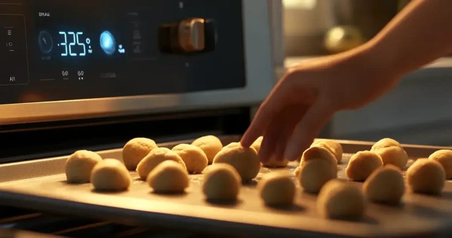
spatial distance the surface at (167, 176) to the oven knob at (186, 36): 22.3 cm
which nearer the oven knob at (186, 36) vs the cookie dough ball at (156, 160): The cookie dough ball
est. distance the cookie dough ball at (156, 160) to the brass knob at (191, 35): 16.6 cm
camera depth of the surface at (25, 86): 81.0 cm
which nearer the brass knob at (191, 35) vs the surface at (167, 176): The surface at (167, 176)
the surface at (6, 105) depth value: 79.2 cm
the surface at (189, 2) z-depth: 94.4 cm
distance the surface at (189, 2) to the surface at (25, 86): 20.5 cm
